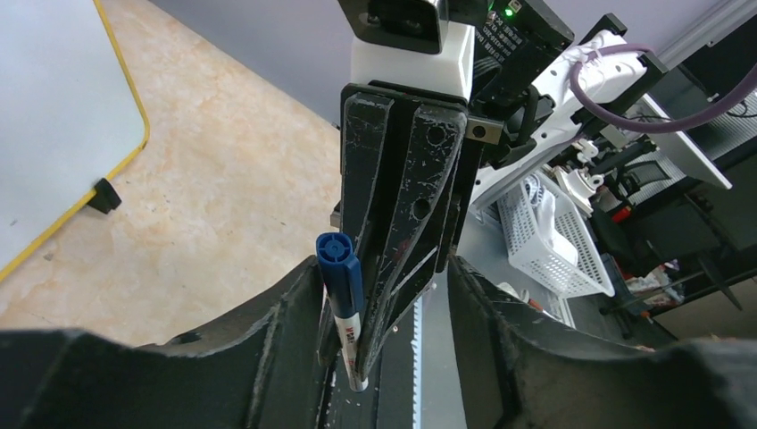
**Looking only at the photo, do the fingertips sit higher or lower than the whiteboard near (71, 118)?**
lower

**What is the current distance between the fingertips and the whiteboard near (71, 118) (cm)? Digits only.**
33.6

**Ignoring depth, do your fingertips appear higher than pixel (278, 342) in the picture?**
yes

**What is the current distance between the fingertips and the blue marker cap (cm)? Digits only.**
2.9

